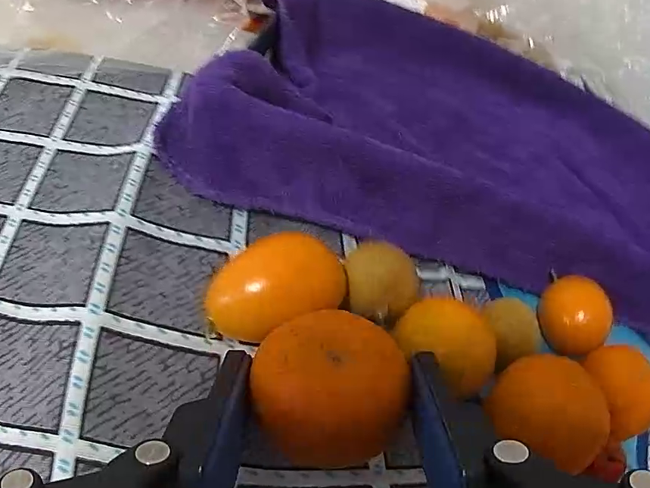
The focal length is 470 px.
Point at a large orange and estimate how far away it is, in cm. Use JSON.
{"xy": [327, 376], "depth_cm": 10.0}
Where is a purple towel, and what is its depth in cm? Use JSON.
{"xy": [381, 120], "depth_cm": 23.6}
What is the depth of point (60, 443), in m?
0.10
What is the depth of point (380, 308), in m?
0.14
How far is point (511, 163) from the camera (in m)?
0.25
